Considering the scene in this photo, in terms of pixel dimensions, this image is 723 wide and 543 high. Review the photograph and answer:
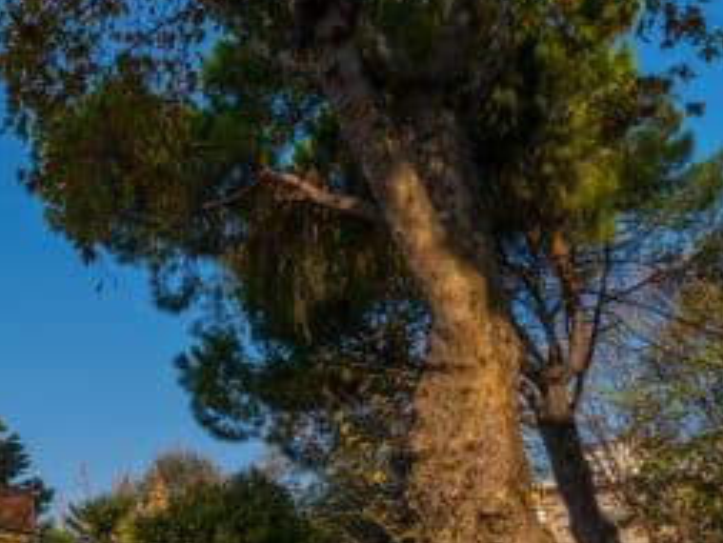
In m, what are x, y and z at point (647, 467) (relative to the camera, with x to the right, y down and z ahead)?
(8.26, 5.85, 28.38)

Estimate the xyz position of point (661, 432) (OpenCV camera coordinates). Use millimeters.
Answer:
(8752, 4867, 28724)

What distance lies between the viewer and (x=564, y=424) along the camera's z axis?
1314cm

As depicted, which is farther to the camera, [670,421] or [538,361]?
[670,421]

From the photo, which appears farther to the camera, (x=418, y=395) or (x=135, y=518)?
(x=135, y=518)

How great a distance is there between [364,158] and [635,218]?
10.7 metres

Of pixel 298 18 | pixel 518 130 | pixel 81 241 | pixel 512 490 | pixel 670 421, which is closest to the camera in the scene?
pixel 512 490

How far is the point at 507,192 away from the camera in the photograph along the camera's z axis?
13.5 m

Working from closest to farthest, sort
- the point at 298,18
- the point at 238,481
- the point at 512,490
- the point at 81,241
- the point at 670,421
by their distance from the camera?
the point at 512,490
the point at 298,18
the point at 81,241
the point at 238,481
the point at 670,421

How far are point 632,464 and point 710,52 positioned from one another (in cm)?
2358

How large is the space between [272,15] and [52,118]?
3030 mm

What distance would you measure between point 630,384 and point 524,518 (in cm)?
2497

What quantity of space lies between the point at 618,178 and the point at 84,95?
809 centimetres

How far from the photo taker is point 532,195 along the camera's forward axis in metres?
13.3

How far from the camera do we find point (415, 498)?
16.3ft

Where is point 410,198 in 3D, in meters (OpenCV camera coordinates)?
(0.28, -0.46, 5.72)

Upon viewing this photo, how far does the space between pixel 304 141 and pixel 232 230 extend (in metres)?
2.32

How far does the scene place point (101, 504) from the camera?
26.4 m

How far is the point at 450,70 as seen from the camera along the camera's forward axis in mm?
6419

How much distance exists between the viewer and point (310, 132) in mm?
13595

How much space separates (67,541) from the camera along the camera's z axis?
27.4 m

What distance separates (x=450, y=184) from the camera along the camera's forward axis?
5.94 m

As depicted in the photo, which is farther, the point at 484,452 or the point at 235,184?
the point at 235,184
